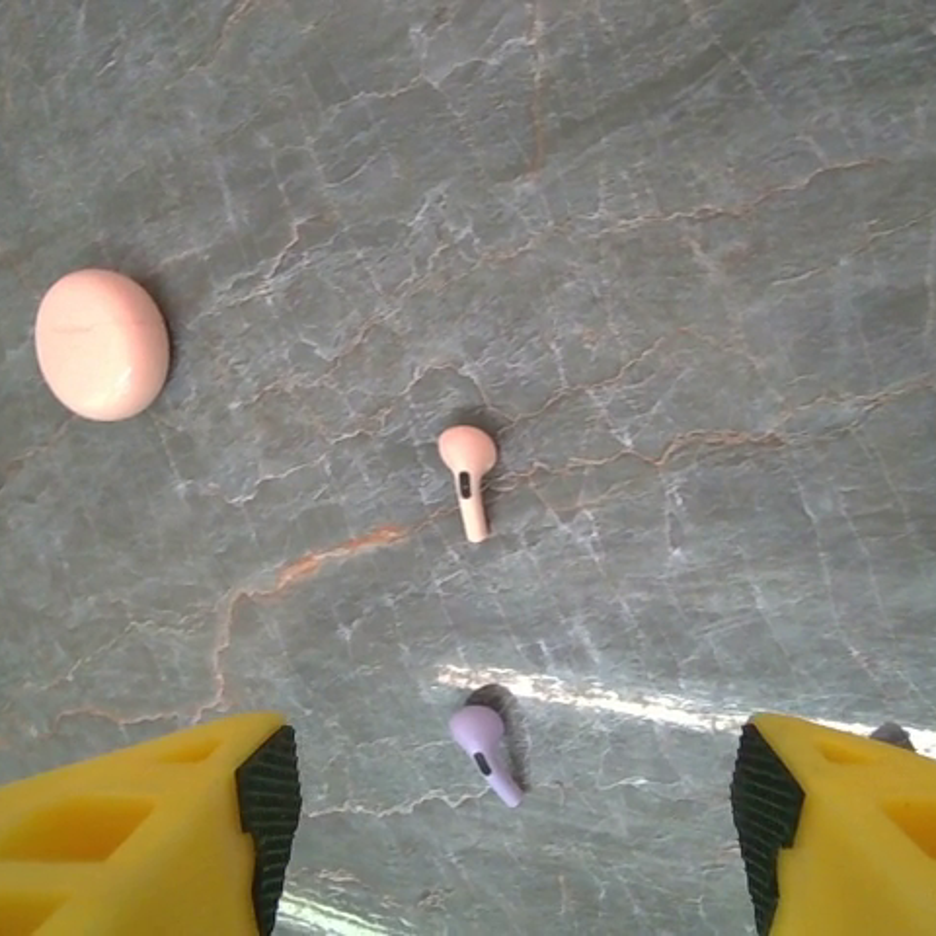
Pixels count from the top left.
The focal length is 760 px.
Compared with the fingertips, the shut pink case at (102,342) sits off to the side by 5 inches to the left.
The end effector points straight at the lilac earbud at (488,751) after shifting 0 inches to the left and 4 inches down.
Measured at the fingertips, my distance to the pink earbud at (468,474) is 4 inches.
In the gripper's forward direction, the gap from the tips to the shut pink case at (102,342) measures 6 inches.
